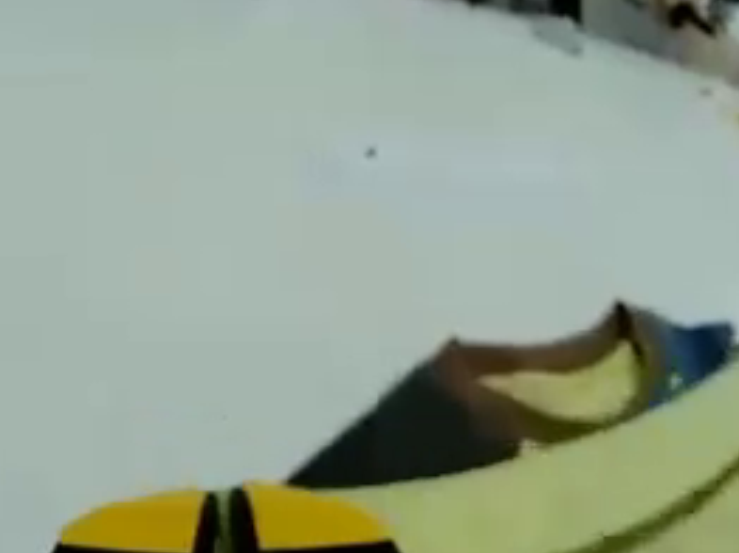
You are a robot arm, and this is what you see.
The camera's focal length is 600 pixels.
Q1. what depth is the garment @ x=650, y=520 at
Round it.
A1. The garment @ x=650, y=520 sits about 19 centimeters away.

Q2. Would you say the spot at x=548, y=258 or the white counter @ x=1, y=249 is farther from the camera?
A2. My answer is the spot at x=548, y=258.

Q3. Depth-wise, how much farther is the spot at x=452, y=26 than the spot at x=576, y=450? Round it.
A3. Something like 66 centimeters.

